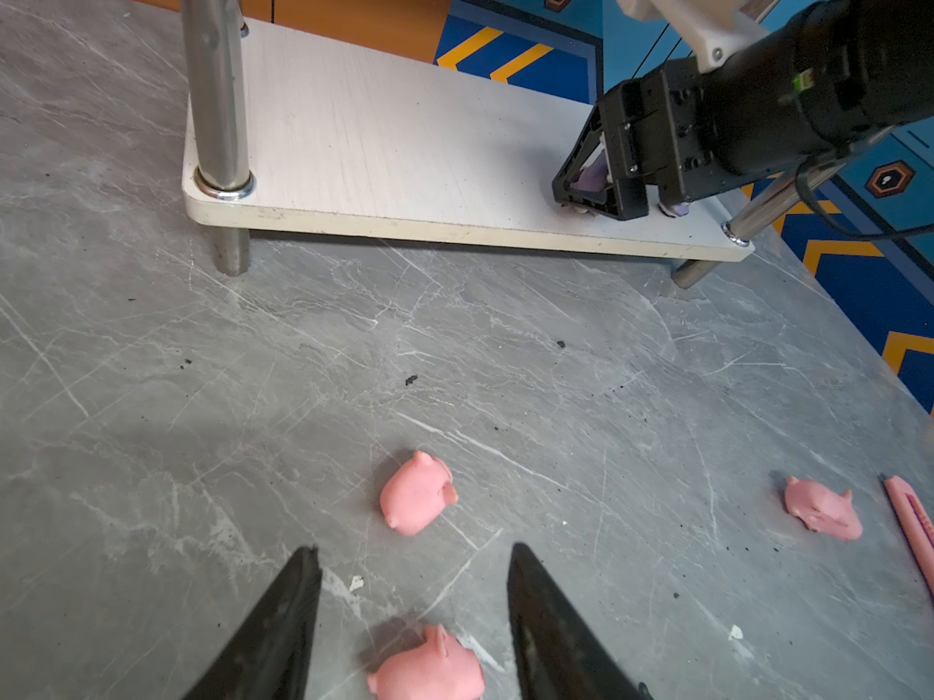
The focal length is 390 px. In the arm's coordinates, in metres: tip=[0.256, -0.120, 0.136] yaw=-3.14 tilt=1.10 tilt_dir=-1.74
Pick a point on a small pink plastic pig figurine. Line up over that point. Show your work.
Small pink plastic pig figurine: at (436, 672)
Going straight down, the gripper lands at: (326, 602)
Error right in the image ≈ 0.044 m
Error up in the image ≈ -0.025 m
Image right, in the arm's axes = (cos(yaw), sin(yaw)) = (cos(-3.14), sin(-3.14)) = (-1.000, -0.002)
Image up, in the arm's axes = (-sin(yaw), cos(yaw)) = (0.002, -1.000)
Move = error right × image right + error up × image up = 0.044 × (-1.000, -0.002) + (-0.025) × (0.002, -1.000) = (-0.044, 0.025) m
Target = tip + move = (0.256, -0.120) + (-0.044, 0.025) = (0.212, -0.095) m
Length of the move = √((-0.044)² + 0.025²) = 0.051 m
Lined up already (within 0.02 m)? 0.051 ≥ 0.02, so no
